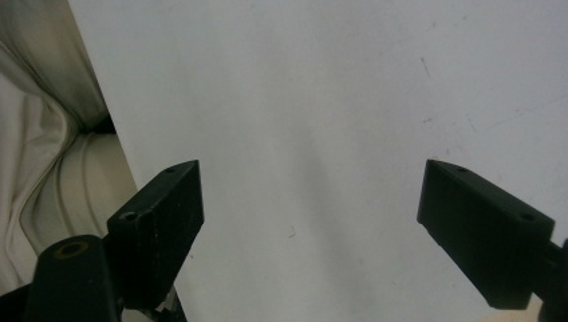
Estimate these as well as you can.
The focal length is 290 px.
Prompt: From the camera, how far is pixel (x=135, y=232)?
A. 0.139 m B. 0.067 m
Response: B. 0.067 m

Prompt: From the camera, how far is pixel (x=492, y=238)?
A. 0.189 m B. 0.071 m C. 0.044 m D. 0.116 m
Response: B. 0.071 m

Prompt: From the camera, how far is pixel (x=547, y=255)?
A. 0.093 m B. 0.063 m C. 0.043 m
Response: B. 0.063 m

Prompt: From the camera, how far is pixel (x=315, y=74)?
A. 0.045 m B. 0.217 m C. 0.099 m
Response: B. 0.217 m

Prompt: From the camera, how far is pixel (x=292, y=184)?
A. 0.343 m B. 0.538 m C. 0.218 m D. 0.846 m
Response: C. 0.218 m

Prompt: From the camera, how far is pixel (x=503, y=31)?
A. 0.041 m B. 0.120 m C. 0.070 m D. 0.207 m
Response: D. 0.207 m

